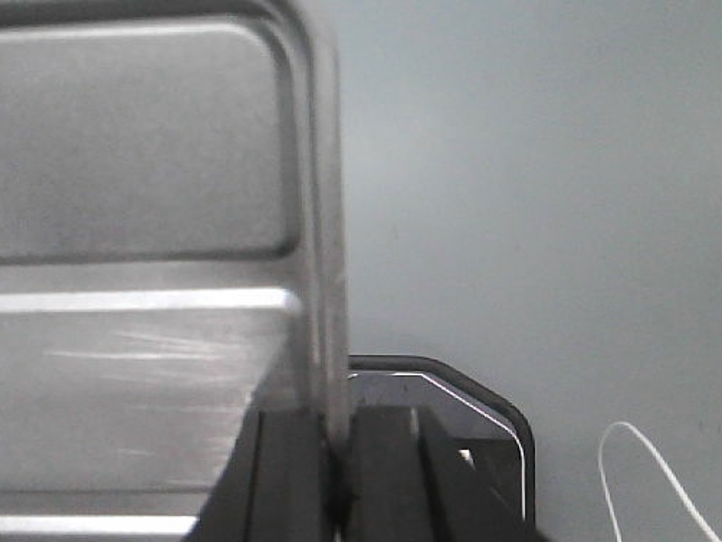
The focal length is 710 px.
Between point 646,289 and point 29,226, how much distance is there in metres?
0.970

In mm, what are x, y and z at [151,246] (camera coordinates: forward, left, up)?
(126, 37, 4)

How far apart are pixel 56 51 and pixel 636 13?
1116 millimetres

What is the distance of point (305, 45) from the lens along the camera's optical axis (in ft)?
0.410

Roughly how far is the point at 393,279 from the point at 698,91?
1.748ft

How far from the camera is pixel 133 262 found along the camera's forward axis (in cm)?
12.8

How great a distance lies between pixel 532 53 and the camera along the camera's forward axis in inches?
41.98

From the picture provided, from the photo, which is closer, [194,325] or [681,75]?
[194,325]

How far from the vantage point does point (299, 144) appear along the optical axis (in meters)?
0.131

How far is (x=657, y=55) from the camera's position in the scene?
1.062 meters

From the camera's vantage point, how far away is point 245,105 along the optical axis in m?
0.124

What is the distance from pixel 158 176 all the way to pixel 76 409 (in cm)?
4.7

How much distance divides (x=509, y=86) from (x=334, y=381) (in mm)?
963

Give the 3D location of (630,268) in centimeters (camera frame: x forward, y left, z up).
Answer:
(98.4, -36.3, 0.4)

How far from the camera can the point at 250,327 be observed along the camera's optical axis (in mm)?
131

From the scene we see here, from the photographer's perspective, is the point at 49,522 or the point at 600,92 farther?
the point at 600,92

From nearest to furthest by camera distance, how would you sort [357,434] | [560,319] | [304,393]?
[357,434] < [304,393] < [560,319]

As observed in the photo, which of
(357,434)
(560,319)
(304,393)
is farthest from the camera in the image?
(560,319)

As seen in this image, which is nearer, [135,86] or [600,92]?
[135,86]

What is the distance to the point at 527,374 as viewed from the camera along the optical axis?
0.983 metres

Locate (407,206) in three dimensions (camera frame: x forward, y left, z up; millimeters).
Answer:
(1008, -66, 92)

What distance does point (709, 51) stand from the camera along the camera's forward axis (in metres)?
1.089

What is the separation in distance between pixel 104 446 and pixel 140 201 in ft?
0.155
